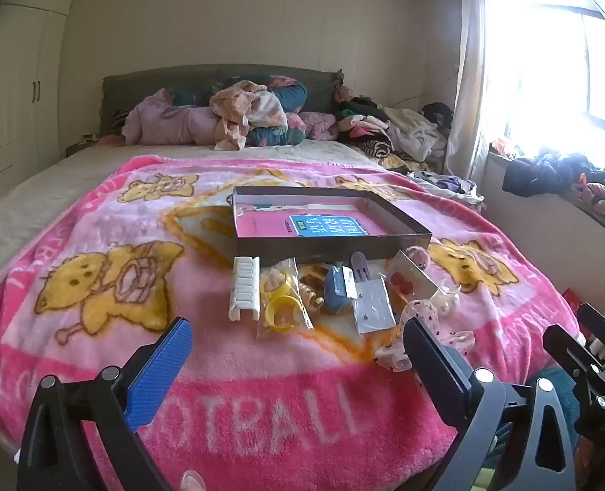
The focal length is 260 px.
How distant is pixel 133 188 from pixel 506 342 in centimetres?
79.0

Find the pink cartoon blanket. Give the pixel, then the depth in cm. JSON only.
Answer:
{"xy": [255, 406], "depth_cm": 17.1}

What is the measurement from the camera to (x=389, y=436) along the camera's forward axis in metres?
0.155

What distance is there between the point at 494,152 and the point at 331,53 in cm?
167.1

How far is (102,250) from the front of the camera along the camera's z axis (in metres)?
0.300

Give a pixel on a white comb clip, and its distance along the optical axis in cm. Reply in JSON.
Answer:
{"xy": [245, 291], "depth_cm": 23.4}

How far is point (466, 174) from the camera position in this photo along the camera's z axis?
5.232 feet

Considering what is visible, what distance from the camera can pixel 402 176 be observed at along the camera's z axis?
3.018 feet

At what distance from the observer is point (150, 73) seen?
5.110 feet

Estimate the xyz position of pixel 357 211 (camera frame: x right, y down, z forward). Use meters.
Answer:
(0.116, -0.073, 0.537)

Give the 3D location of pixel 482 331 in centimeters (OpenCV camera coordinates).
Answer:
(22.1, 10.4, 24.5)

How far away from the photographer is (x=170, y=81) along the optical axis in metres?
1.610

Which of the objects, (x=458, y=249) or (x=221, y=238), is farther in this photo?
(x=458, y=249)

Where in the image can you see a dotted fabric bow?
[435, 326]

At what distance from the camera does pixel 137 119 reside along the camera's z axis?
1292 millimetres

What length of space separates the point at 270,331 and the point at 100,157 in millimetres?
1428

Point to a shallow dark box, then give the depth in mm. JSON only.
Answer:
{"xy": [330, 245], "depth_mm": 330}

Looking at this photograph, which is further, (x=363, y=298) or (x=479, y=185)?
(x=479, y=185)

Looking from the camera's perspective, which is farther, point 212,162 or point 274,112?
point 274,112

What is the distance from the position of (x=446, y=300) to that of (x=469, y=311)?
0.045 meters

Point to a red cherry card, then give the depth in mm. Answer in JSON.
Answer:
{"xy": [401, 283], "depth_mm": 303}

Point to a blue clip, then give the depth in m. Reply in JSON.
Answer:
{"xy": [335, 291], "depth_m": 0.256}

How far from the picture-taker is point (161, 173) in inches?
25.24
